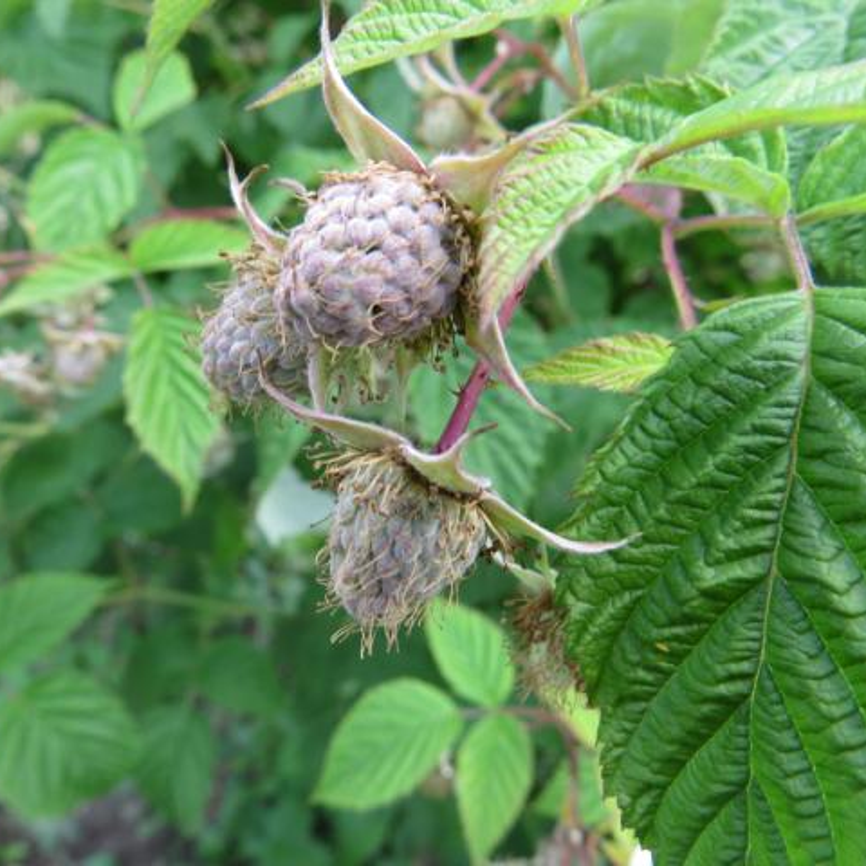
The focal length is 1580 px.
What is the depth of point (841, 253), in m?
0.14
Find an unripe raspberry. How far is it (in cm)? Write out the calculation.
Location: (374, 260)
Endpoints: (289, 322), (453, 204)
Size in pixels = sqrt((453 - 289)**2 + (322 - 204)**2) = 202 px
True size ~ 1.5 cm
Distance = focal length * true size / size in pixels = 1580 * 1.5 / 202 = 11.7 cm
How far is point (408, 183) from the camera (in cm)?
12.0
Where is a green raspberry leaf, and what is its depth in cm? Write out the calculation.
Location: (168, 396)
Endpoints: (152, 307), (188, 507)
Size in pixels = sqrt((188 - 152)**2 + (507 - 307)**2) = 203 px
True size ~ 2.6 cm
Distance = focal length * true size / size in pixels = 1580 * 2.6 / 203 = 20.2 cm
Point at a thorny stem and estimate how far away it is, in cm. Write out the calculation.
Location: (475, 385)
Endpoints: (441, 453), (522, 285)
Size in pixels = sqrt((522 - 441)**2 + (453 - 285)**2) = 187 px
True size ~ 1.4 cm
Distance = focal length * true size / size in pixels = 1580 * 1.4 / 187 = 11.8 cm
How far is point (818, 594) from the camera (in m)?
0.12
